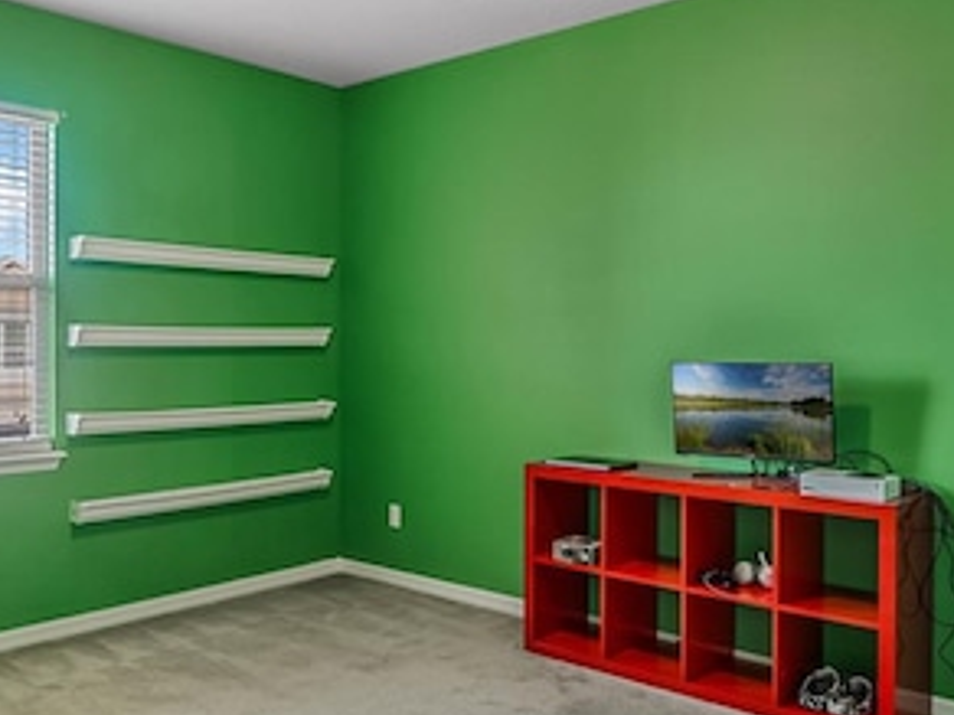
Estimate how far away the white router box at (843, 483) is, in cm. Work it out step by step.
Opposite edges: (795, 479), (903, 489)
Real size ≈ 33.2 cm
Apparent size = √((903 − 795)² + (489 − 479)²) = 108 px
Focal length ≈ 1120 px
Depth = focal length × real size ÷ apparent size = 1120 × 33.2 ÷ 108 = 344.3 cm
